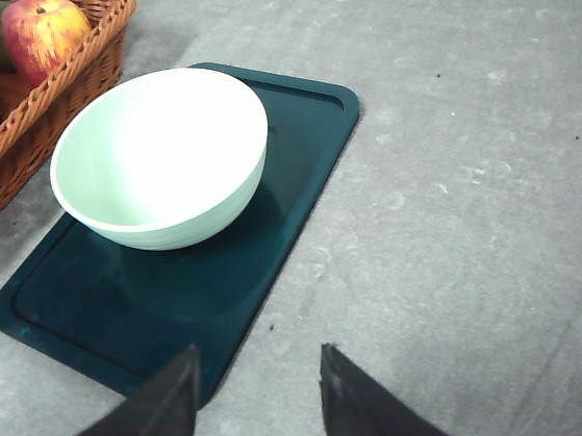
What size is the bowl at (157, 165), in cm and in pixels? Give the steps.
True size ≈ 13.1 cm
Edges: (52, 158), (263, 158)
Size in pixels = 263 - 52 = 211 px
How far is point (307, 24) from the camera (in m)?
0.430
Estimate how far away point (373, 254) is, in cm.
29.1
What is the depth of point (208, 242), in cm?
31.0
